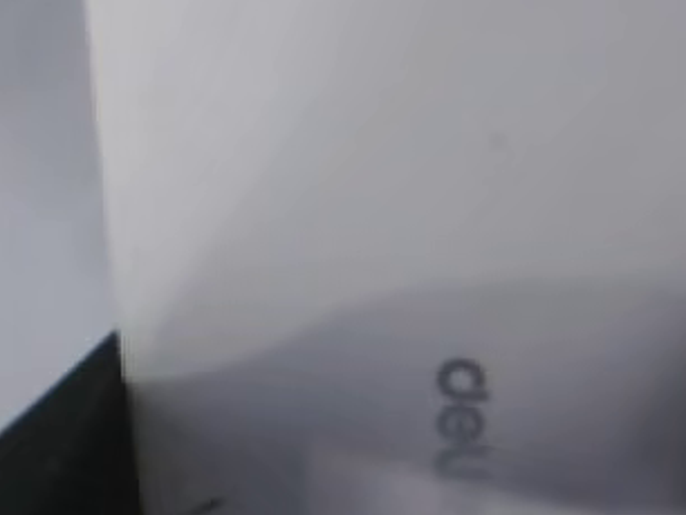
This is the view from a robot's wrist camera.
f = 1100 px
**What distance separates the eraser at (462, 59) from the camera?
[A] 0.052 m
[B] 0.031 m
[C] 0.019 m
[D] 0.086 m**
[D] 0.086 m

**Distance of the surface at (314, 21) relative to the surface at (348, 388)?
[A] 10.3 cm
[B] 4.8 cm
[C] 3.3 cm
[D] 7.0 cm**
[C] 3.3 cm

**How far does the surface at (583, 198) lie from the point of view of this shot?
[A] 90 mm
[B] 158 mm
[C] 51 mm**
[A] 90 mm

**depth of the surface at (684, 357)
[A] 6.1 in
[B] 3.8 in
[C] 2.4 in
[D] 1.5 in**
[B] 3.8 in

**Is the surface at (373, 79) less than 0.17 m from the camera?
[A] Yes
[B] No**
[A] Yes

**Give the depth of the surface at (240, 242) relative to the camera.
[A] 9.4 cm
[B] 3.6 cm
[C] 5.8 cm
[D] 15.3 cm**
[A] 9.4 cm

